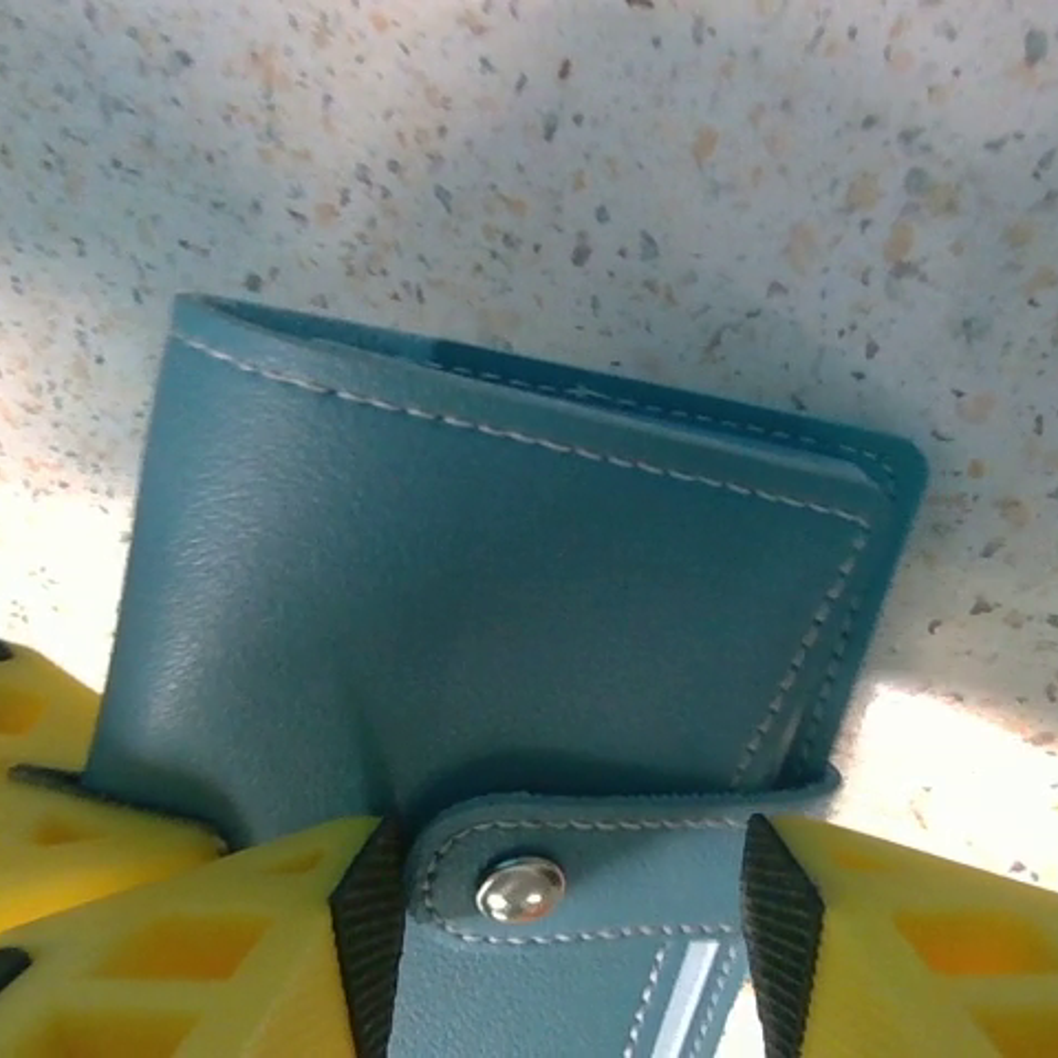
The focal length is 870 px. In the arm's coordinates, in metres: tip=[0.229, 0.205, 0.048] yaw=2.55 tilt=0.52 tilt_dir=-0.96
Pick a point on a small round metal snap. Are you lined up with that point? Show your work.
Small round metal snap: pixel (519, 891)
Where the gripper would land: (573, 858)
Offset right in the image ≈ -0.004 m
Offset up in the image ≈ -0.003 m
Image right, in the arm's axes = (cos(yaw), sin(yaw)) = (cos(2.55), sin(2.55)) = (-0.830, 0.558)
Image up, in the arm's axes = (-sin(yaw), cos(yaw)) = (-0.558, -0.830)
Move = offset right × image right + offset up × image up = -0.004 × (-0.830, 0.558) + (-0.003) × (-0.558, -0.830) = (0.005, 0.000) m
Target = tip + move = (0.229, 0.205) + (0.005, 0.000) = (0.234, 0.205) m
Distance to move = √(0.005² + 0.000²) = 0.005 m
Lined up (within 0.02 m)? 0.005 < 0.02, so yes
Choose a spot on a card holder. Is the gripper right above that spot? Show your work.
Card holder: pixel (514, 574)
Where the gripper would land: (573, 858)
Offset right in the image ≈ -0.004 m
Offset up in the image ≈ 0.032 m
Image right, in the arm's axes = (cos(yaw), sin(yaw)) = (cos(2.55), sin(2.55)) = (-0.830, 0.558)
Image up, in the arm's axes = (-sin(yaw), cos(yaw)) = (-0.558, -0.830)
Move = offset right × image right + offset up × image up = -0.004 × (-0.830, 0.558) + 0.032 × (-0.558, -0.830) = (-0.015, -0.029) m
Target = tip + move = (0.229, 0.205) + (-0.015, -0.029) = (0.214, 0.176) m
Distance to move = √((-0.015)² + (-0.029)²) = 0.033 m
Lined up (within 0.02 m)? 0.033 ≥ 0.02, so no
